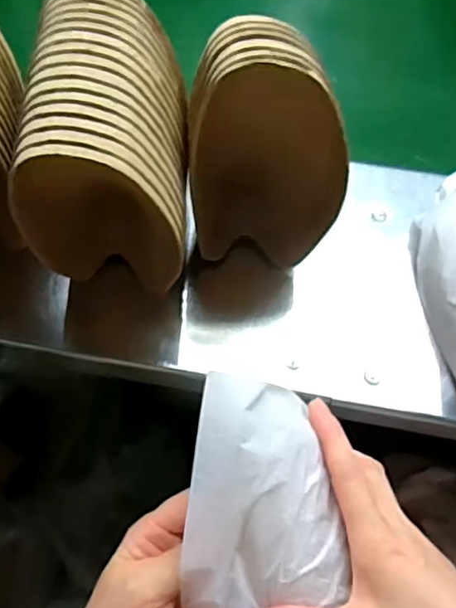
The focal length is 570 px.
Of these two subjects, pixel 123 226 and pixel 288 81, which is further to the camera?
pixel 123 226

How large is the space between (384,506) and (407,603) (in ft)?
0.17

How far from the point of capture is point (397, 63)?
25.86 inches

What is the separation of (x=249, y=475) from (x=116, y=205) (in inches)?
9.44

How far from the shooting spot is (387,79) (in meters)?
0.65

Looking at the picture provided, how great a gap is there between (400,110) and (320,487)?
0.47m

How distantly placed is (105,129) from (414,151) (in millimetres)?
416

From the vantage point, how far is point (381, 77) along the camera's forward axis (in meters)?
0.65

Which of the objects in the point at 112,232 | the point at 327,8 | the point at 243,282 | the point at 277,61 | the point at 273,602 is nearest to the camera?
the point at 273,602

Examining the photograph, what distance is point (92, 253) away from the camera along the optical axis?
1.480 feet

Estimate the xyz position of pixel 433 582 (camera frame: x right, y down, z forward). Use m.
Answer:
(0.098, 0.135, 0.280)

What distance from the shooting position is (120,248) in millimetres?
461

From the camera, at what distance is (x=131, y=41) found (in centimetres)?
34.4

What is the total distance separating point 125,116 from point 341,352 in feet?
1.11

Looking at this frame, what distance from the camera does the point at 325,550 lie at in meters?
0.30

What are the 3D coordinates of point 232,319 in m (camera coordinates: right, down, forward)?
(0.002, 0.016, 0.537)

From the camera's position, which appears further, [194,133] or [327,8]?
[327,8]

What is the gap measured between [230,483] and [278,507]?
27 mm

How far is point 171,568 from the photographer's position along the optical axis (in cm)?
30.5

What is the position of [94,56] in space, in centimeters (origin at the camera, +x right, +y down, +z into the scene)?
(-7.8, -14.0, 32.3)

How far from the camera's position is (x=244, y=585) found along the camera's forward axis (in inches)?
11.66

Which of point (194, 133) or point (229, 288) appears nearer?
point (194, 133)

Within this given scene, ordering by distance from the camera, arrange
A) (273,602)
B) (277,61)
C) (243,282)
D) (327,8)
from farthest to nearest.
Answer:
1. (327,8)
2. (243,282)
3. (277,61)
4. (273,602)
